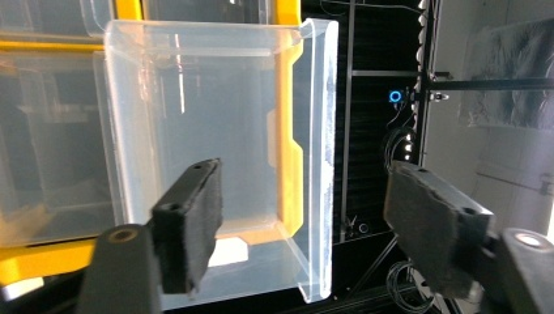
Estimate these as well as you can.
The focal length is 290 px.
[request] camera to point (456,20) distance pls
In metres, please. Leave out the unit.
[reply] 3.15
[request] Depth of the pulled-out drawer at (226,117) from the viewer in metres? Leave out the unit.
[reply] 0.19
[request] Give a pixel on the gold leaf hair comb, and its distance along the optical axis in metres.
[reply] No gold leaf hair comb visible
